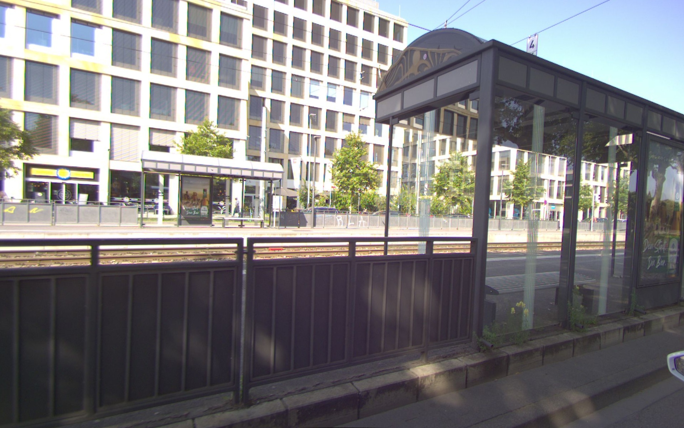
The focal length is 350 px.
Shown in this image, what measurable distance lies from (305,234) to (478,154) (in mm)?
11135

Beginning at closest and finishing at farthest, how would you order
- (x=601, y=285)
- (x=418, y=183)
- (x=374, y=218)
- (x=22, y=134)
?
1. (x=418, y=183)
2. (x=601, y=285)
3. (x=374, y=218)
4. (x=22, y=134)

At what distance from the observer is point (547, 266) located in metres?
7.45

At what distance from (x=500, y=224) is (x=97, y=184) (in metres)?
32.2

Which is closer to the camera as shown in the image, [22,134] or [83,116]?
[22,134]

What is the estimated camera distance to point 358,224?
19979mm

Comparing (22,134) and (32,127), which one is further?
(32,127)

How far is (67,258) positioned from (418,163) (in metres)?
8.81

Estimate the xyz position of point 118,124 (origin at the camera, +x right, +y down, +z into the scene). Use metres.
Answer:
(-18.93, -7.40, 29.41)

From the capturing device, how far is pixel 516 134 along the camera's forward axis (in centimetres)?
600

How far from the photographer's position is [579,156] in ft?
22.7

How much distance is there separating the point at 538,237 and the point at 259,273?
20579 mm

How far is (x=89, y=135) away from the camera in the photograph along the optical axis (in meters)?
28.5

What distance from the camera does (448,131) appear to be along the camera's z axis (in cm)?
520

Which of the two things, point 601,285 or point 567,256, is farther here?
point 567,256

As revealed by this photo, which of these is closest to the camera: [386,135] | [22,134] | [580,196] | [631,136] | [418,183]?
[418,183]

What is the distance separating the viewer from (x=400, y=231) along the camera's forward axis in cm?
1639

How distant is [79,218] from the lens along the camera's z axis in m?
13.8

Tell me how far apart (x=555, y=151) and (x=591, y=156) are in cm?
135

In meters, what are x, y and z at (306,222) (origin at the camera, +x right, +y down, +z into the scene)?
(-2.04, 0.30, 18.60)

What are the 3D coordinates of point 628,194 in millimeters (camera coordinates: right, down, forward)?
(42689, -3185, 52662)

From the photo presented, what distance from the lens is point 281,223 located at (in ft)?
58.5

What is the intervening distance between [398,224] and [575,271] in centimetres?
1442
